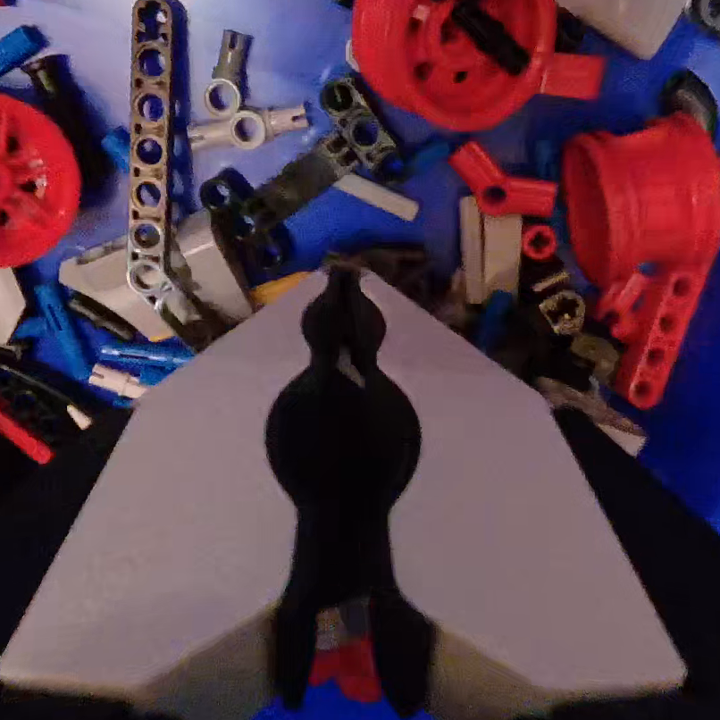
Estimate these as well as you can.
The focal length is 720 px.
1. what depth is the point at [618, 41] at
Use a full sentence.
The camera sees the point at [618, 41] at a depth of 139 mm.
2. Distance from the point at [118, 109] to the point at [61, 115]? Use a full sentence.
The estimated distance from the point at [118, 109] to the point at [61, 115] is 11 mm.
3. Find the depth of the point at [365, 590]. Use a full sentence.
The range from the camera to the point at [365, 590] is 164 mm.
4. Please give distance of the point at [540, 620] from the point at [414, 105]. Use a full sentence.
A string stretched from the point at [540, 620] to the point at [414, 105] would measure 86 mm.
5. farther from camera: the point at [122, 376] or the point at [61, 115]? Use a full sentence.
Of the point at [122, 376] and the point at [61, 115], the one sitting further away is the point at [122, 376].
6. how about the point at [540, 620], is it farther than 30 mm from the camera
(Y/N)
Y
